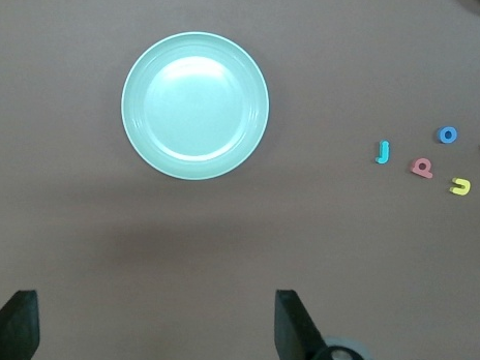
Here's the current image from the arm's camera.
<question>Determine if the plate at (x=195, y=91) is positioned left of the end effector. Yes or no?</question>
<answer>No</answer>
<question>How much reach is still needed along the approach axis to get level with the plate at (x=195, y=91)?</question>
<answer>401 mm</answer>
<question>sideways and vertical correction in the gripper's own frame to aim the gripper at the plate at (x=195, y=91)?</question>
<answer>26 mm right; 104 mm up</answer>
